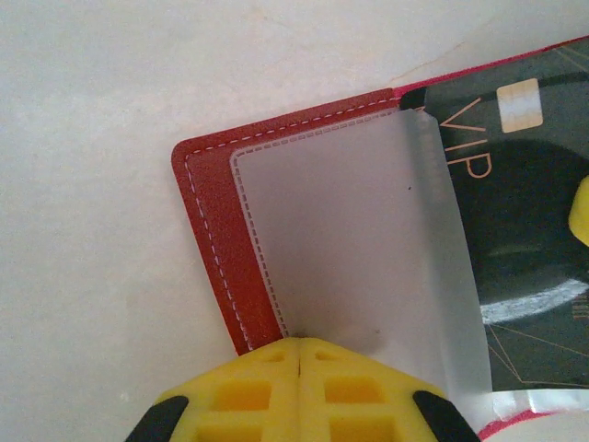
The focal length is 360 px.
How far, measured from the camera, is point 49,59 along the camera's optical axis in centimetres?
8.0

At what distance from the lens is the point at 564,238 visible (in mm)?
92

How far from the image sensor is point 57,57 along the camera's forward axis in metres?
0.080

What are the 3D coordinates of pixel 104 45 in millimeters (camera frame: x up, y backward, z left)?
(40, -81, 43)

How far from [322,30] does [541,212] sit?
72 millimetres

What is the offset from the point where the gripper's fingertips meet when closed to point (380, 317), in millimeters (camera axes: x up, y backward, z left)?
(10, -1, -21)

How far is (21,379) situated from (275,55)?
0.098 meters

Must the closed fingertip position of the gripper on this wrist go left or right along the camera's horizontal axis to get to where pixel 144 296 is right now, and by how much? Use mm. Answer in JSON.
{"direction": "left", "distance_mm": 38}

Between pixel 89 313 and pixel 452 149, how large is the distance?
3.83 inches

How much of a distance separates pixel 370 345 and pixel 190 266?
51 mm

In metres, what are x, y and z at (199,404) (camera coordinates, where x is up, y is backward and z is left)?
(-0.031, -0.060, 0.016)

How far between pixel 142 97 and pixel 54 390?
7.3 cm

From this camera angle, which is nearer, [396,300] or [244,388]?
[244,388]

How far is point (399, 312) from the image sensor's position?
0.313 feet

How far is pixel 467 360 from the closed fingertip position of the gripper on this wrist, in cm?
4.7

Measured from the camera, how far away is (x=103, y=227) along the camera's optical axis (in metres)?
0.085

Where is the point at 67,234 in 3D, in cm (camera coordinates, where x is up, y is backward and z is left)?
(-0.3, -8.3, 5.3)

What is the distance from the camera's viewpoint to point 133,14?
82mm

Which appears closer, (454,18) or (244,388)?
(244,388)

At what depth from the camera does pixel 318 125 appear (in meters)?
0.088

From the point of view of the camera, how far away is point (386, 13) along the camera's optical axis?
0.092m

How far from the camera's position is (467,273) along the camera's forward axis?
0.315 feet

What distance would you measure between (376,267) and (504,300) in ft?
0.122

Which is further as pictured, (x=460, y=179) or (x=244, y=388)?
(x=460, y=179)
